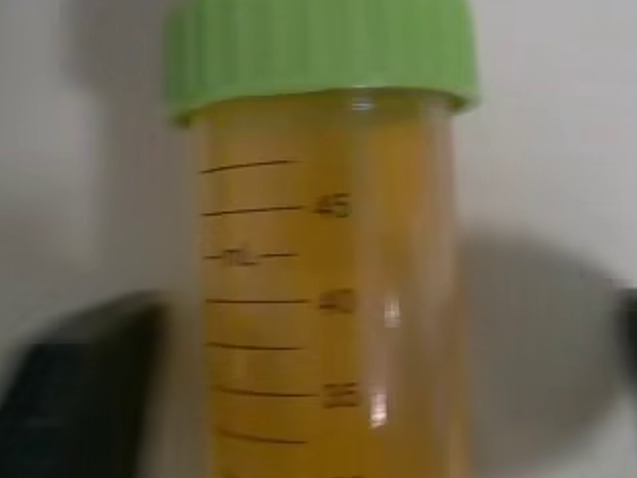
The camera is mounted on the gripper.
Query: Straight-line distance, the point at (171, 60) to the point at (257, 304) (centimetres)? Digits only.
Result: 3.0
Query: i need the depth for the point at (316, 403)
In centimetres, please. Digits only.
Result: 8.7
Query: What's the z-distance of the point at (212, 308) from the camera (centimetres)? Digits only.
Result: 9.4
